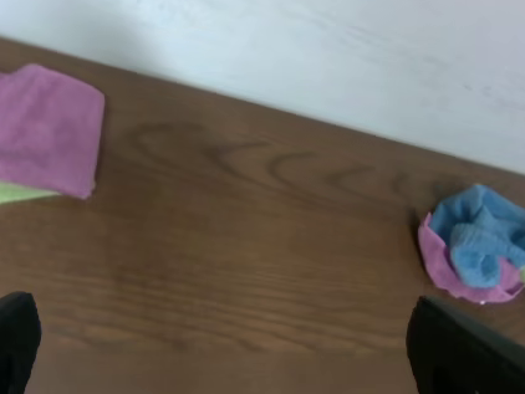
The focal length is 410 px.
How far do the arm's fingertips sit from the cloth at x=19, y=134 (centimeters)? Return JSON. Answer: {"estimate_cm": 36.7}
